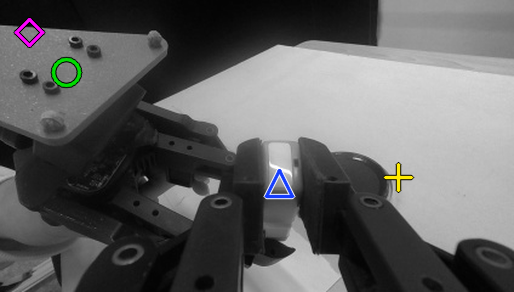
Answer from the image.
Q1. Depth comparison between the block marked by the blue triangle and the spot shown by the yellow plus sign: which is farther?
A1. the spot shown by the yellow plus sign

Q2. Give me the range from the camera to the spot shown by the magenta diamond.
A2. About 9.5 cm.

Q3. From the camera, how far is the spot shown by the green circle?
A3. Its depth is about 8.9 cm.

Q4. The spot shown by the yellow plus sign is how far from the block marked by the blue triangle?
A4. Looks like 18.5 cm.

